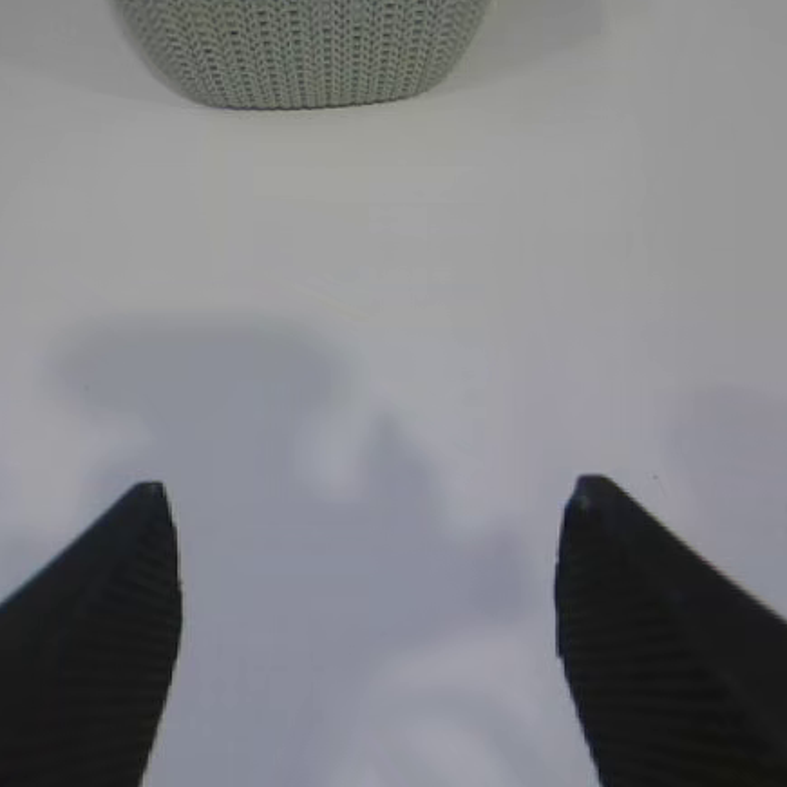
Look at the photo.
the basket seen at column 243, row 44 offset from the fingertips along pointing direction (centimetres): 22.3
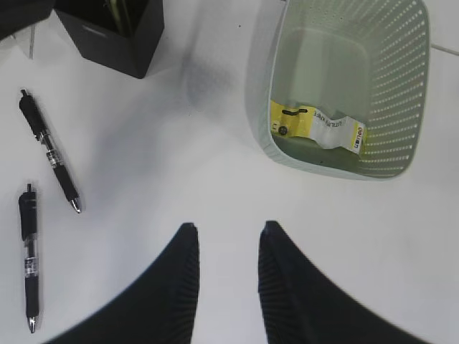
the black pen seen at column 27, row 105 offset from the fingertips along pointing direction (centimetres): 27.4
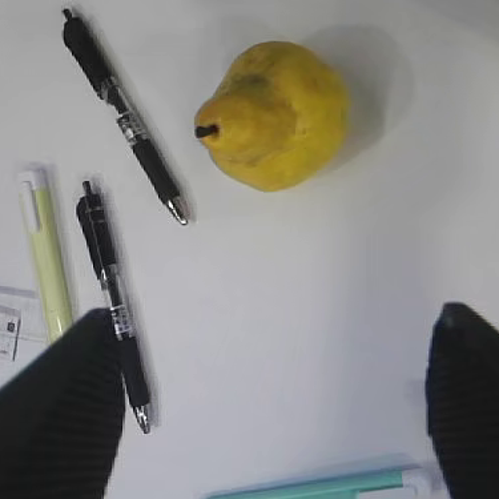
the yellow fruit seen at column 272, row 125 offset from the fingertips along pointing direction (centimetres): 17.4
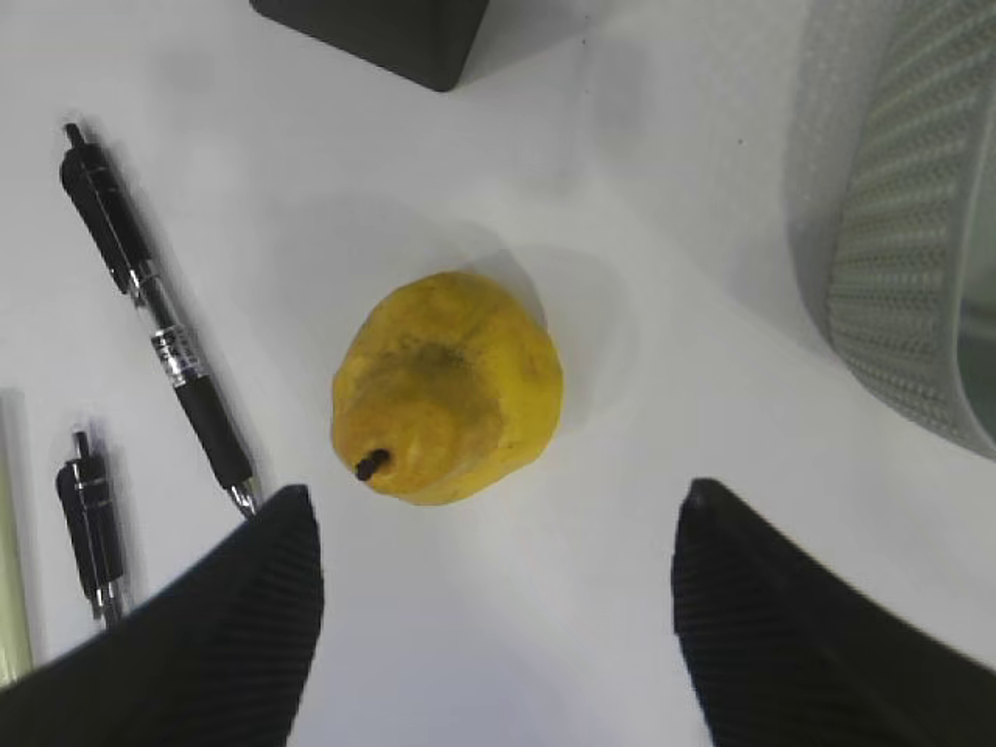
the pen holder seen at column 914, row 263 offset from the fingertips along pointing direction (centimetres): 9.2
